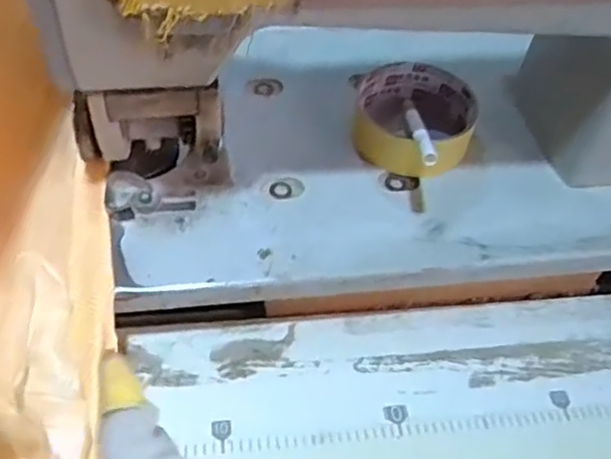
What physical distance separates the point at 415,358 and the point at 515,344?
6.8 centimetres

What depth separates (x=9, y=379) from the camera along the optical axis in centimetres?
32.3

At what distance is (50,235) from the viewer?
36.5 cm

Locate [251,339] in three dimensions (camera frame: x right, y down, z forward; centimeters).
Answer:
(-3.3, 6.8, 39.7)

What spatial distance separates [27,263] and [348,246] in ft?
0.589

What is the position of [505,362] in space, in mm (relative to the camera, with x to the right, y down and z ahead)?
(125, 83, 408)

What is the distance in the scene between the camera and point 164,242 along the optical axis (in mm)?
374

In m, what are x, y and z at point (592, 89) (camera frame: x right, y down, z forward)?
(0.171, -0.084, 0.394)

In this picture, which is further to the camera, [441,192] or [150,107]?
[441,192]

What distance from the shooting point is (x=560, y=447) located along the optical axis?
371 mm

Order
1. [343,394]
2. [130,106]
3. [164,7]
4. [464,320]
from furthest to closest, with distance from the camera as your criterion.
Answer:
[464,320] → [343,394] → [130,106] → [164,7]

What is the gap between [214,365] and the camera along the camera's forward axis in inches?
15.12

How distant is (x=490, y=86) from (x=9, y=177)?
33.7 cm

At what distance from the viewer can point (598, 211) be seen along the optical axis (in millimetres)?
417

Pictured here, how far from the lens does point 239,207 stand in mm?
396

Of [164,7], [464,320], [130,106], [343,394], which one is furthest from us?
[464,320]

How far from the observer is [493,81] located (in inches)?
18.78

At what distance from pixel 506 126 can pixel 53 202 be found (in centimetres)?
30.8

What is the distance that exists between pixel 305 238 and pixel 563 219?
165mm

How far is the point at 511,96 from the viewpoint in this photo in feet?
1.542

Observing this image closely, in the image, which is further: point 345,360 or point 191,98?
point 345,360

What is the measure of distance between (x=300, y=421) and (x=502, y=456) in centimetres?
11.4

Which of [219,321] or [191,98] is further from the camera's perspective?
[219,321]
